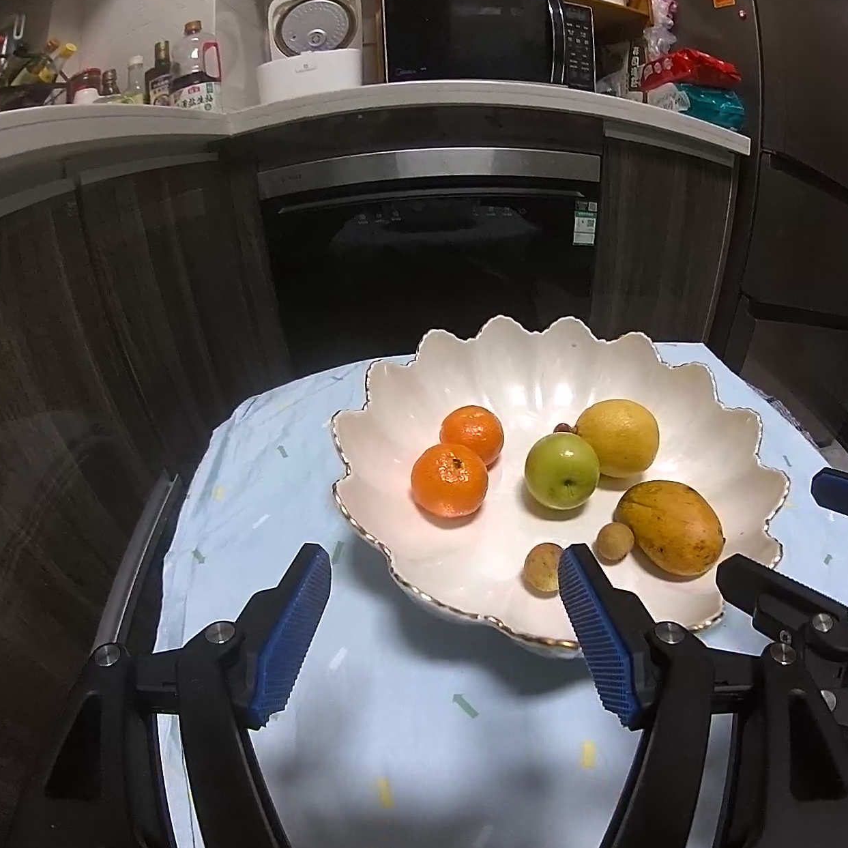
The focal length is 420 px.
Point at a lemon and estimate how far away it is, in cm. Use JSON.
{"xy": [621, 430], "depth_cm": 25.5}
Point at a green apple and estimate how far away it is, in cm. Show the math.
Pixel: (560, 466)
Endpoints: (562, 432), (562, 509)
Span in pixels = 509 - 432 = 77 px
Physical span ≈ 4.7 cm
Depth = focal length * physical span / span in pixels = 420 * 4.7 / 77 = 25.6 cm
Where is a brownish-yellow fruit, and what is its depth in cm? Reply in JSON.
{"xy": [678, 528], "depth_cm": 20.4}
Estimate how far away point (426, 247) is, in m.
0.664
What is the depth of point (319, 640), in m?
0.204
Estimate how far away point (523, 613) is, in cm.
20.0
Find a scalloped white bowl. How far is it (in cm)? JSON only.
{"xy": [462, 568], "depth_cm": 22.9}
